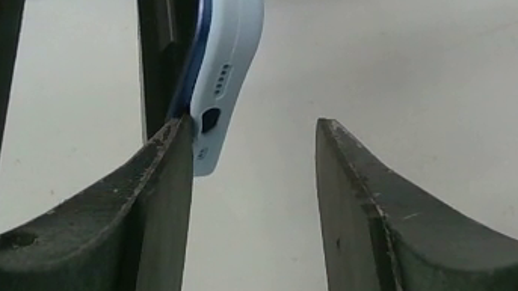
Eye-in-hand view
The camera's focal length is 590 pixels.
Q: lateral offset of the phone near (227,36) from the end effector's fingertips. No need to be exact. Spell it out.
Left by six millimetres
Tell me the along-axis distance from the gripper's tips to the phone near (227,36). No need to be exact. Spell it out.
Six millimetres
